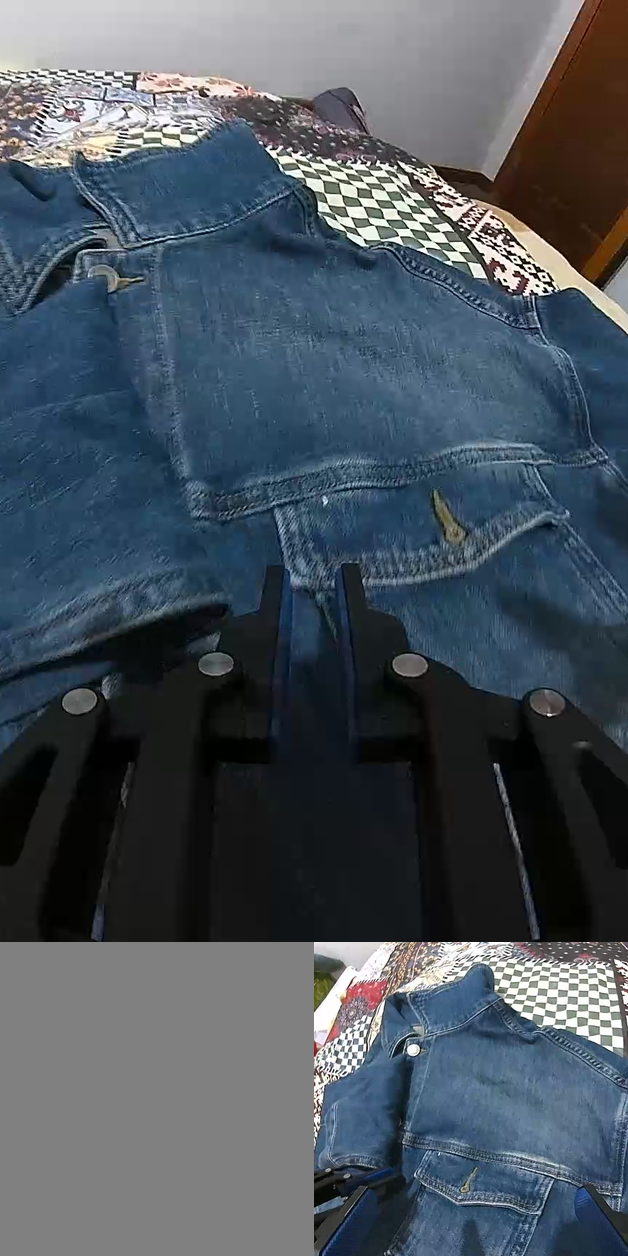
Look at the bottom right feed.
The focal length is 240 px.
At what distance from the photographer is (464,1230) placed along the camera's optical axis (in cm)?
17.4

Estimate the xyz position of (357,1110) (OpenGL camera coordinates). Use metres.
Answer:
(-0.152, -0.014, -0.289)

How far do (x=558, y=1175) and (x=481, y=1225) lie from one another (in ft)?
0.254

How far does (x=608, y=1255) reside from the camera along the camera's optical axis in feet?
0.205

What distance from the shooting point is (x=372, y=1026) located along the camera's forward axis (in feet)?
1.401

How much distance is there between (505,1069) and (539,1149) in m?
0.095

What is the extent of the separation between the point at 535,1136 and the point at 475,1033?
0.144m

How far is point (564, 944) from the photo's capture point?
350 millimetres

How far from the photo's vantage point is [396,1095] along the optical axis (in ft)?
0.932

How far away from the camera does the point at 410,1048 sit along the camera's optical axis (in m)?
0.305

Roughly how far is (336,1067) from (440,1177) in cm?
37.5

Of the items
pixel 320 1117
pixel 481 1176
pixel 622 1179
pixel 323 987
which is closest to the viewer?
pixel 622 1179

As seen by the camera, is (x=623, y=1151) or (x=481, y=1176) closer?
(x=623, y=1151)

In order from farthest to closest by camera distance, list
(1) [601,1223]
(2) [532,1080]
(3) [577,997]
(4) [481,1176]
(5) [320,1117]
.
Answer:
1. (5) [320,1117]
2. (3) [577,997]
3. (2) [532,1080]
4. (4) [481,1176]
5. (1) [601,1223]

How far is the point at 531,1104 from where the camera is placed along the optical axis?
0.226 m

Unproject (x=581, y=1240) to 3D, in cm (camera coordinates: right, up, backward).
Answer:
(8.4, -10.5, -13.9)

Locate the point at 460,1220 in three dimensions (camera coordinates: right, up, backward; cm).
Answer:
(-0.9, -10.5, -18.2)

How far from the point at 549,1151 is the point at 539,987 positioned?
240 millimetres

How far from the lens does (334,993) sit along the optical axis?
0.844 m

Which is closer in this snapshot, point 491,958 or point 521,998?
point 521,998

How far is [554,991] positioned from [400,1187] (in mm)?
315

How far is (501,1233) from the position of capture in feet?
0.536

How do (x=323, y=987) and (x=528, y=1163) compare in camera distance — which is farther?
(x=323, y=987)
